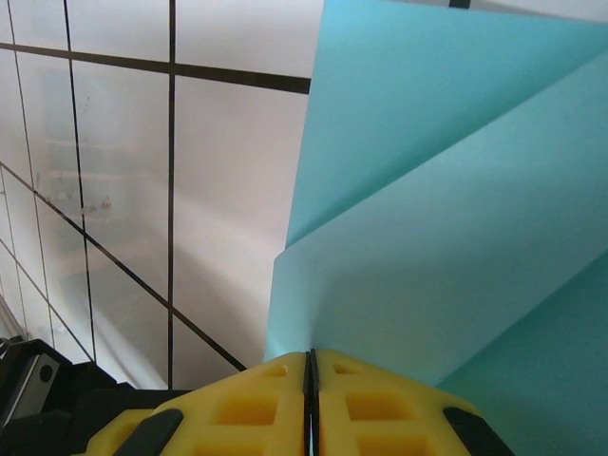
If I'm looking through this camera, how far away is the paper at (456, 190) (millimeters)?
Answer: That's 71 millimeters.
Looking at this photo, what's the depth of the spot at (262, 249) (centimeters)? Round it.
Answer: I'd estimate 12 centimeters.
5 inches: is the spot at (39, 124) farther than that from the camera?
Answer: Yes.
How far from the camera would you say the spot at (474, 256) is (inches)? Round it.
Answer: I'd estimate 3 inches.
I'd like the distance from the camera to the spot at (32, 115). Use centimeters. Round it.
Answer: Around 25 centimeters.
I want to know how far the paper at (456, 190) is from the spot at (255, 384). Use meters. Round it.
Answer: It comes to 0.05 meters.
